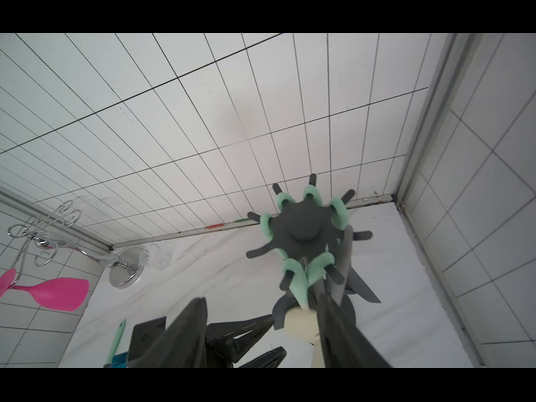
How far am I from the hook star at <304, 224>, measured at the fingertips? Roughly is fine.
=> 3 in
